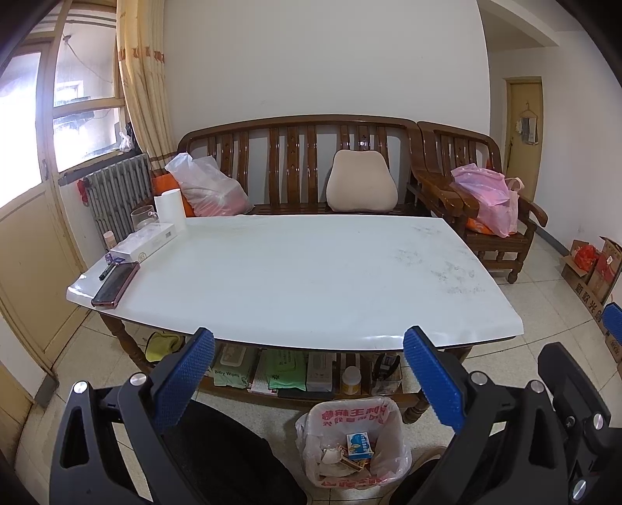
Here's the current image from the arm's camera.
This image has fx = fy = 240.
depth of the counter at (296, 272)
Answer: The camera is separated from the counter at (296, 272) by 18.1 inches.
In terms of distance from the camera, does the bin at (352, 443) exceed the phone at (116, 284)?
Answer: yes
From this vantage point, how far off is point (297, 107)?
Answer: Along the camera's viewing axis, point (297, 107) is 51.8 inches out.
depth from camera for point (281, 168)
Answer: The picture puts point (281, 168) at a depth of 57.9 inches.
